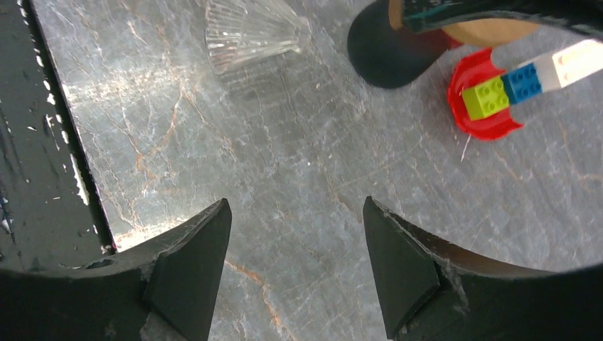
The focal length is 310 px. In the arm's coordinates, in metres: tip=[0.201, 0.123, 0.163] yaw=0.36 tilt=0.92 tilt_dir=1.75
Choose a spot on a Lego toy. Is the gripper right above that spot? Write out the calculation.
Lego toy: at (522, 83)
Where the gripper would land: (262, 190)
Error right in the picture ≈ 0.247 m
Error up in the picture ≈ 0.104 m
Picture right, in the arm's axes = (cos(yaw), sin(yaw)) = (cos(0.36), sin(0.36)) = (0.936, 0.352)
Picture up, in the arm's axes = (-sin(yaw), cos(yaw)) = (-0.352, 0.936)
Move = error right · picture right + error up · picture up = 0.247 · (0.936, 0.352) + 0.104 · (-0.352, 0.936) = (0.195, 0.184) m
Goal = tip + move = (0.201, 0.123) + (0.195, 0.184) = (0.396, 0.307) m
Distance to move = √(0.195² + 0.184²) = 0.268 m
Lined up (within 0.02 m)? 0.268 ≥ 0.02, so no
